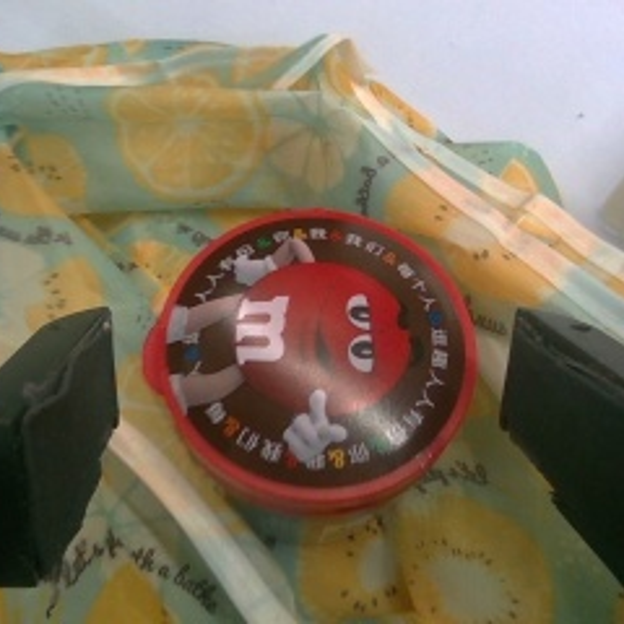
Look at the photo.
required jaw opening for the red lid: 64 mm.
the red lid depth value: 110 mm.
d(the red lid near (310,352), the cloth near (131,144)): 111 mm.
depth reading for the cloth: 185 mm.
